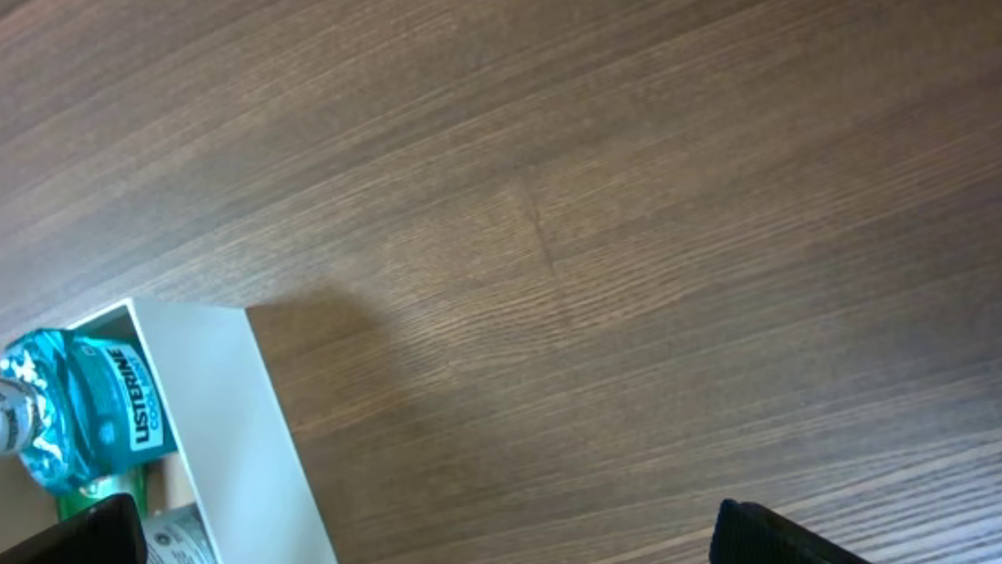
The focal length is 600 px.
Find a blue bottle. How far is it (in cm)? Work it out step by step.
Location: (68, 411)
Endpoints: (6, 348), (61, 493)
Size in pixels = sqrt((61 - 6)^2 + (493 - 348)^2) = 155 px
Physical size ≈ 7.0 cm
Distance = focal length * physical size / size in pixels = 600 * 7.0 / 155 = 27.1 cm
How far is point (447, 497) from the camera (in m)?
0.351
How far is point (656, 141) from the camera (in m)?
0.336
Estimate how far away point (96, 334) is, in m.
0.302
